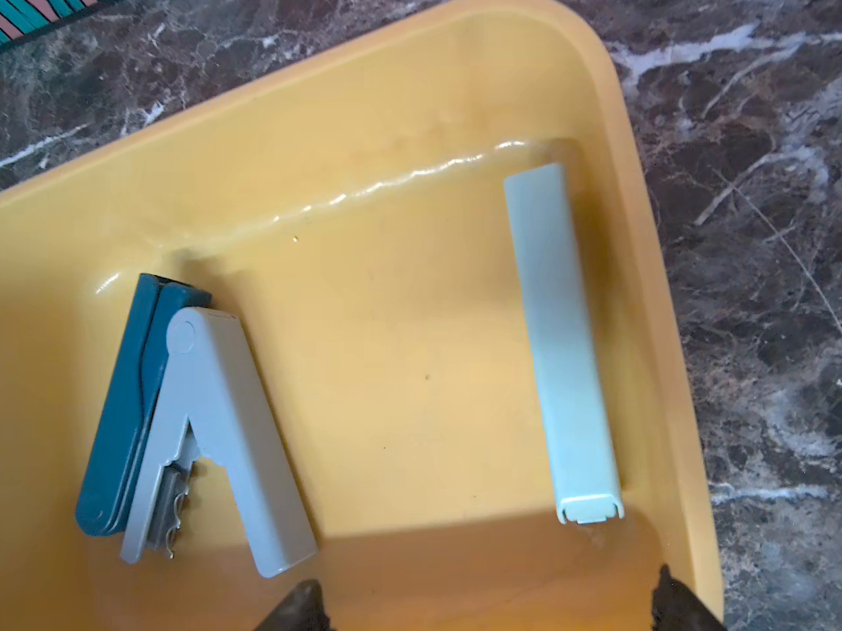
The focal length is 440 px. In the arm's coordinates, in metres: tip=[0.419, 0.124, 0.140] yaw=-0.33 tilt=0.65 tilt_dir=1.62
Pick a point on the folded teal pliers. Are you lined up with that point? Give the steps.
Folded teal pliers: at (125, 421)
Going straight down, the gripper lands at: (555, 496)
Gap right in the image ~ -0.237 m
Gap up in the image ~ 0.031 m
Image right, in the arm's axes = (cos(yaw), sin(yaw)) = (cos(-0.33), sin(-0.33)) = (0.946, -0.324)
Image up, in the arm's axes = (-sin(yaw), cos(yaw)) = (0.324, 0.946)
Move = gap right * image right + gap up * image up = -0.237 * (0.946, -0.324) + 0.031 * (0.324, 0.946) = (-0.214, 0.106) m
Target = tip + move = (0.419, 0.124) + (-0.214, 0.106) = (0.205, 0.230) m
Length of the move = sqrt((-0.214)**2 + 0.106**2) = 0.239 m
Lined up (within 0.02 m)? 0.239 >= 0.02, so no
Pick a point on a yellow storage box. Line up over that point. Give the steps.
Yellow storage box: at (406, 283)
Going straight down, the gripper lands at: (555, 496)
Gap right in the image ~ -0.078 m
Gap up in the image ~ 0.101 m
Image right, in the arm's axes = (cos(yaw), sin(yaw)) = (cos(-0.33), sin(-0.33)) = (0.946, -0.324)
Image up, in the arm's axes = (-sin(yaw), cos(yaw)) = (0.324, 0.946)
Move = gap right * image right + gap up * image up = -0.078 * (0.946, -0.324) + 0.101 * (0.324, 0.946) = (-0.041, 0.121) m
Target = tip + move = (0.419, 0.124) + (-0.041, 0.121) = (0.378, 0.245) m
Length of the move = sqrt((-0.041)**2 + 0.121**2) = 0.128 m
Lined up already (within 0.02 m)? 0.128 >= 0.02, so no
